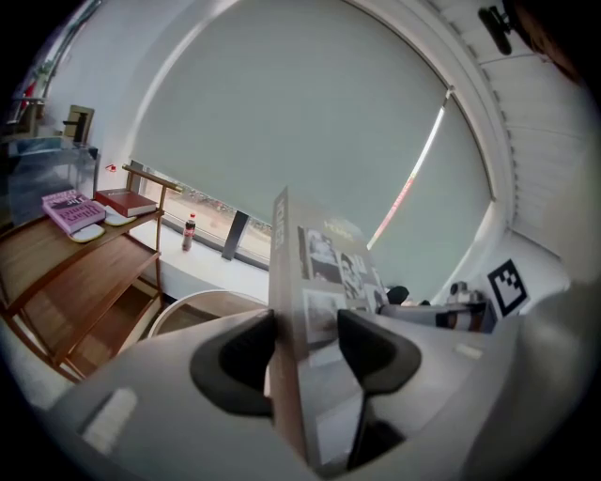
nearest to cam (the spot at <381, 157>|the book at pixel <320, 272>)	The book at pixel <320, 272>.
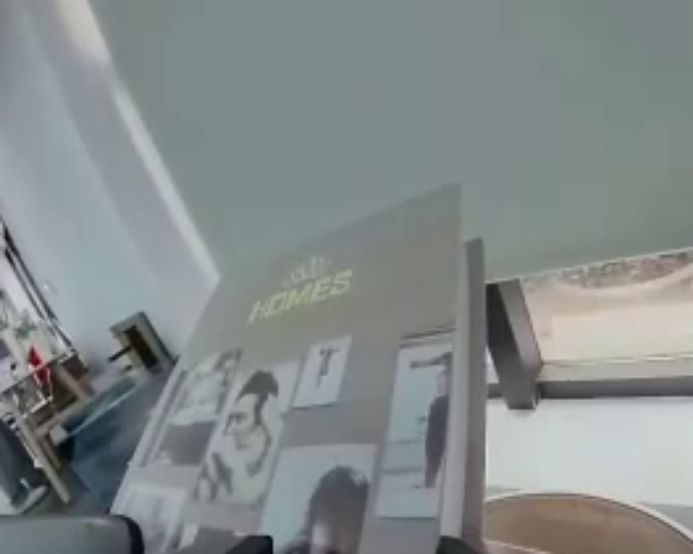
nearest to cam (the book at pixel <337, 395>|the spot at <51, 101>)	The book at pixel <337, 395>.
